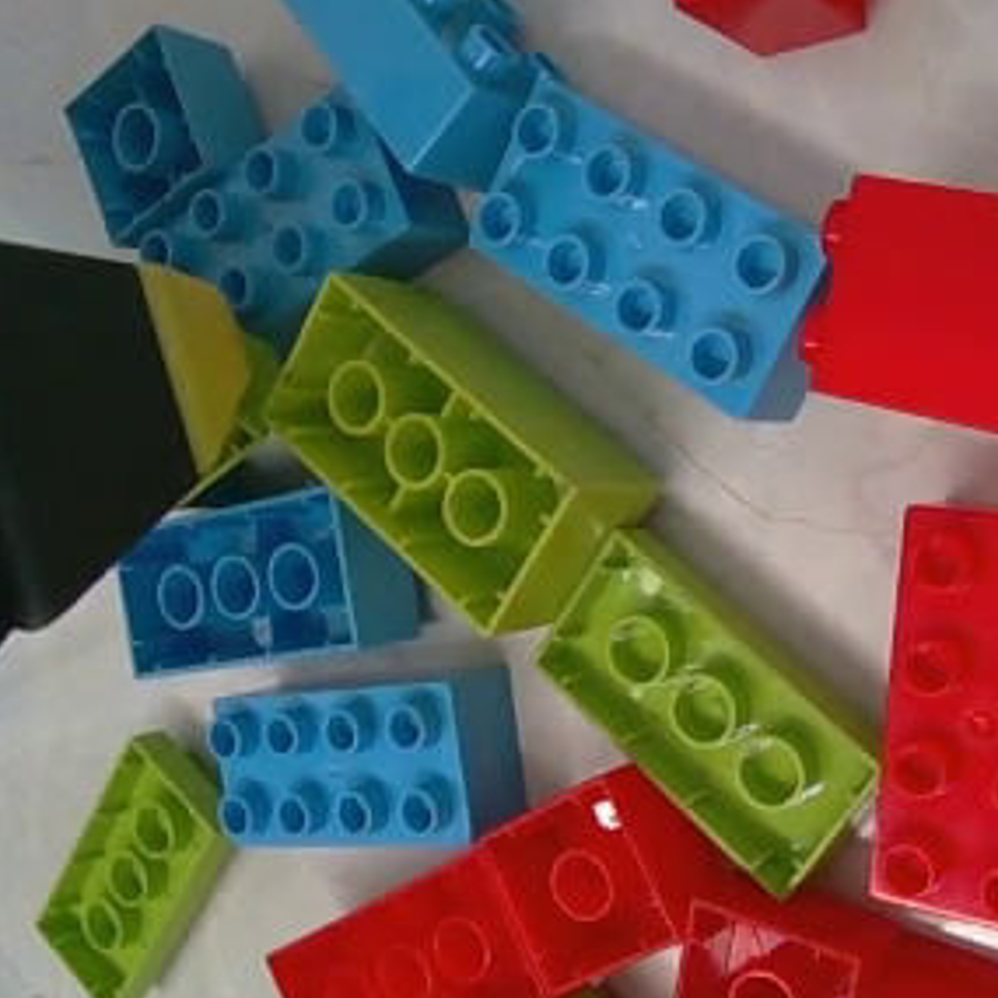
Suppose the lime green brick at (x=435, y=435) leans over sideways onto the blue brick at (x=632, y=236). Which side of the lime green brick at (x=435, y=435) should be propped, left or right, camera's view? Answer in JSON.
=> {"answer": "right"}
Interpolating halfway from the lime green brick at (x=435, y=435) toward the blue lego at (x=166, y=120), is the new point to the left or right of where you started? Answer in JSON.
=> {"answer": "left"}
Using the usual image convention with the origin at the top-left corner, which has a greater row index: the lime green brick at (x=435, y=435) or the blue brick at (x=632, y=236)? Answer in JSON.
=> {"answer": "the lime green brick"}
